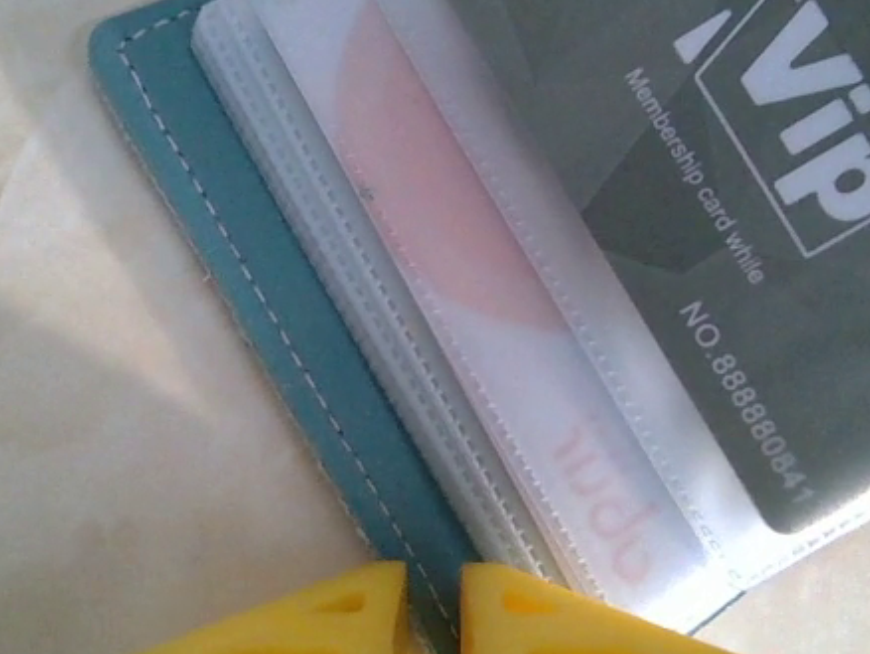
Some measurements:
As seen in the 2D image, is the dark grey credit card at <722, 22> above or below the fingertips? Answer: above
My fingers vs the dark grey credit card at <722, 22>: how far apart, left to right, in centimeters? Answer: right 3.3 centimeters
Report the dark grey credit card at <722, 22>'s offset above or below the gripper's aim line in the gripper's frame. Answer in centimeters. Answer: up 6.3 centimeters
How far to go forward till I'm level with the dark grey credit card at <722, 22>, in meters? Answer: around 0.027 meters
